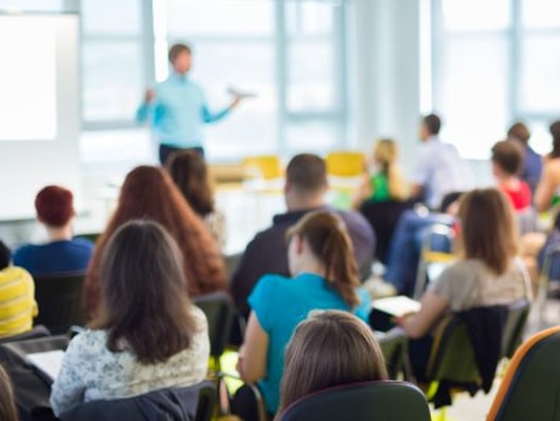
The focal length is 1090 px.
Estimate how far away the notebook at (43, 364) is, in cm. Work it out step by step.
Edge pixels: (23, 357), (63, 357)
Physical span ≈ 12.1 cm
Span in pixels = 63 − 23 = 40 px
Distance = focal length × physical span / span in pixels = 1090 × 12.1 / 40 = 329.7 cm
